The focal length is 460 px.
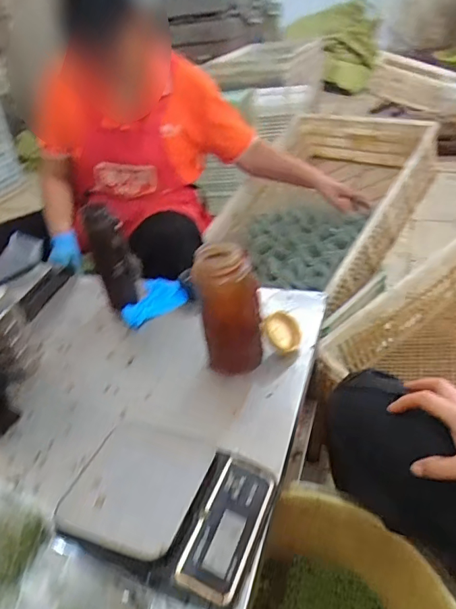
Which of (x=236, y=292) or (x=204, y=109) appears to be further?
(x=204, y=109)

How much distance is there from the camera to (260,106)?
6.461ft

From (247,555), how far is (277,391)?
24.1 centimetres

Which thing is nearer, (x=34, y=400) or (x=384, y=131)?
(x=34, y=400)

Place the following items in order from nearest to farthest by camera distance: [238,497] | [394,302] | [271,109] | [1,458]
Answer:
[238,497] < [1,458] < [394,302] < [271,109]

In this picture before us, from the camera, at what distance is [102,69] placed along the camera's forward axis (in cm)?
112.2

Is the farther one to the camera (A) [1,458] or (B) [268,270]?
(B) [268,270]

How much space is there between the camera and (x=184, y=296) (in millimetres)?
865

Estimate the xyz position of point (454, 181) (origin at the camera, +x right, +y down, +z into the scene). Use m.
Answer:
(1.167, -0.635, 2.394)

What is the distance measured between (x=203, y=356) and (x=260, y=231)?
612 mm

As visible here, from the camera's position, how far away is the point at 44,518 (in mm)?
535

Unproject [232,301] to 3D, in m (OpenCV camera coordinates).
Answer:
(0.006, -0.004, 0.662)

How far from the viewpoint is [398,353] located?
104.1cm

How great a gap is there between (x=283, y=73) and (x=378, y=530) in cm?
213.2

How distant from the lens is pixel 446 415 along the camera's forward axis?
0.499m

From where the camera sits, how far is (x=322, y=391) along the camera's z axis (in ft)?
3.171

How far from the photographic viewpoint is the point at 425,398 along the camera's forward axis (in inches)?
20.30

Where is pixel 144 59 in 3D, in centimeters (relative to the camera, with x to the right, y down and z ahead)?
(-18.4, -53.8, 101.9)

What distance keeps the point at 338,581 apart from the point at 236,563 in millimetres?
256

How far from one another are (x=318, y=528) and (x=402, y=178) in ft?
2.822

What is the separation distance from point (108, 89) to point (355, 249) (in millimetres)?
728

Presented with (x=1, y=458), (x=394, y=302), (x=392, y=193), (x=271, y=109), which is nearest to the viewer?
(x=1, y=458)

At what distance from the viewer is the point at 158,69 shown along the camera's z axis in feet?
3.360
